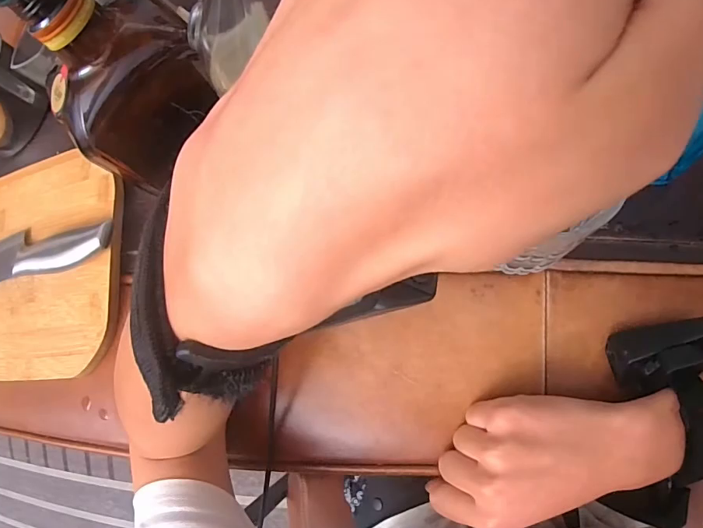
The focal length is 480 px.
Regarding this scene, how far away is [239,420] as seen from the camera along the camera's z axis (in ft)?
0.963

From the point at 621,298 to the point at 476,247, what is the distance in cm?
23.4

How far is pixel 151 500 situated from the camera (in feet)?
0.715

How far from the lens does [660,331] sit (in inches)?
9.31

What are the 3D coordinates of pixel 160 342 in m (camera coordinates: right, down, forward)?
(-0.048, 0.017, 0.110)

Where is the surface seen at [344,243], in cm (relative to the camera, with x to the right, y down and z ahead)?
(-0.1, -0.4, 8.2)

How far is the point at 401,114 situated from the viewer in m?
0.069

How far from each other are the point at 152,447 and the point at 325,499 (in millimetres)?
376

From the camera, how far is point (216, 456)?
26.0 centimetres

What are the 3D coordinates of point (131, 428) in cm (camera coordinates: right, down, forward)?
(-13.3, 8.8, 24.5)

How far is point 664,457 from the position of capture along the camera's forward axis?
202 millimetres

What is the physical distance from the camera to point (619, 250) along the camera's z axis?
0.891 ft

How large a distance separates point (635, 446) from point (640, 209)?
15.7 centimetres

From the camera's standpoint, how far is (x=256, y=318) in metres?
0.091

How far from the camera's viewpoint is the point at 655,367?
222 millimetres
